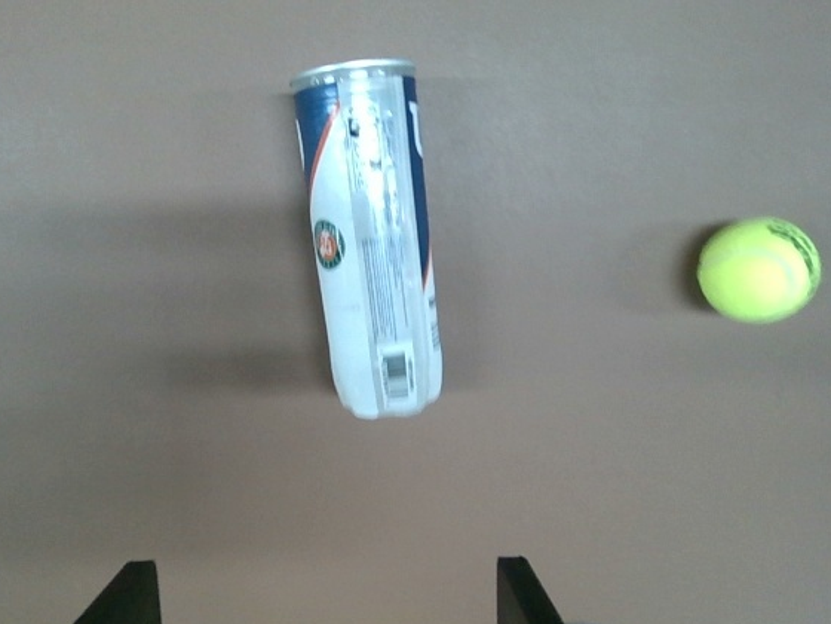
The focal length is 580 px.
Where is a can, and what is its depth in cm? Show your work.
Location: (358, 110)
Edges: (351, 61), (385, 414)
Span in the image = √((385 - 351)² + (414 - 61)²) = 355 px
Real span ≈ 20.3 cm
Depth = focal length · real span / span in the image = 580 · 20.3 / 355 = 33.2 cm
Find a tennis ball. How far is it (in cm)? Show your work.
Location: (760, 266)
Edges: (759, 219), (759, 321)
Span in the image = 321 - 219 = 102 px
Real span ≈ 6.5 cm
Depth = focal length · real span / span in the image = 580 · 6.5 / 102 = 37.0 cm
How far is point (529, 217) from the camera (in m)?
0.396
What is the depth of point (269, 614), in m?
0.498
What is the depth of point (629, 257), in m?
0.404
